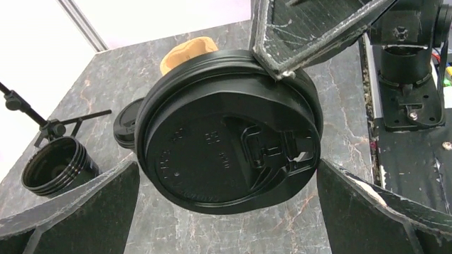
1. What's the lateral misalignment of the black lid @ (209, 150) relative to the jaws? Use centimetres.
0.7 centimetres left
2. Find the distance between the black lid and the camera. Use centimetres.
around 13.3 centimetres
